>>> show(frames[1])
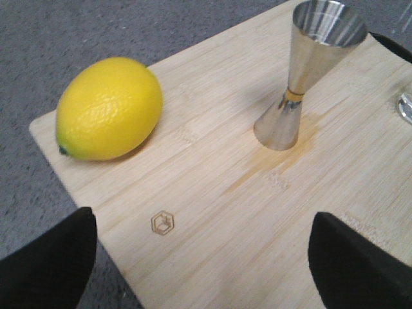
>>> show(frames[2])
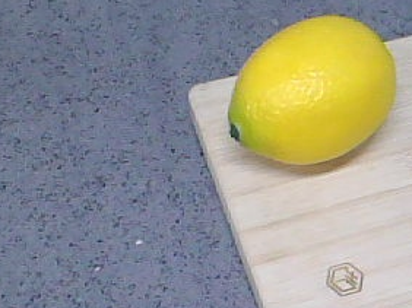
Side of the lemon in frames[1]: left.
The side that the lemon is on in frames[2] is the right.
